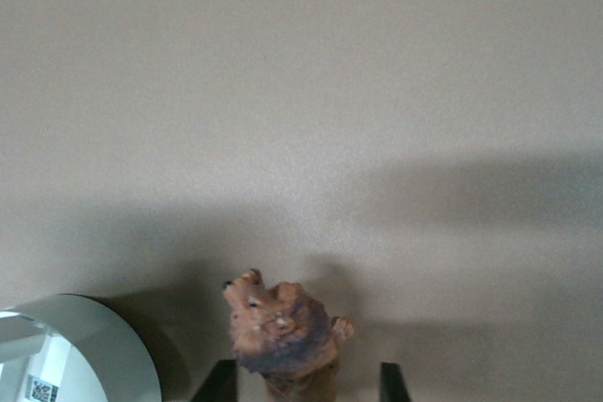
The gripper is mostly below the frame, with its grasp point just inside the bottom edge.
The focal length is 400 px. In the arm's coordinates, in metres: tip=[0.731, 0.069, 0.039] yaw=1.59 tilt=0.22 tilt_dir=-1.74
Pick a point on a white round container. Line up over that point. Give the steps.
White round container: pixel (77, 371)
Going straight down, the gripper lands at: (307, 397)
Gap right in the image ≈ -0.121 m
Gap up in the image ≈ 0.001 m
Image right, in the arm's axes = (cos(yaw), sin(yaw)) = (cos(1.59), sin(1.59)) = (-0.019, 1.000)
Image up, in the arm's axes = (-sin(yaw), cos(yaw)) = (-1.000, -0.019)
Move = gap right · image right + gap up · image up = -0.121 · (-0.019, 1.000) + 0.001 · (-1.000, -0.019) = (0.001, -0.121) m
Goal = tip + move = (0.731, 0.069) + (0.001, -0.121) = (0.732, -0.052) m
Distance to move = √(0.001² + (-0.121)²) = 0.121 m
Lined up to begin with (within 0.02 m)? 0.121 ≥ 0.02, so no
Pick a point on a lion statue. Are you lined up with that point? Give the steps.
Lion statue: pixel (291, 378)
Going straight down, the gripper lands at: (307, 397)
Gap right in the image ≈ 0.001 m
Gap up in the image ≈ 0.017 m
Image right, in the arm's axes = (cos(yaw), sin(yaw)) = (cos(1.59), sin(1.59)) = (-0.019, 1.000)
Image up, in the arm's axes = (-sin(yaw), cos(yaw)) = (-1.000, -0.019)
Move = gap right · image right + gap up · image up = 0.001 · (-0.019, 1.000) + 0.017 · (-1.000, -0.019) = (-0.017, 0.001) m
Goal = tip + move = (0.731, 0.069) + (-0.017, 0.001) = (0.714, 0.070) m
Distance to move = √((-0.017)² + 0.001²) = 0.017 m
Lined up (within 0.02 m)? 0.017 < 0.02, so yes
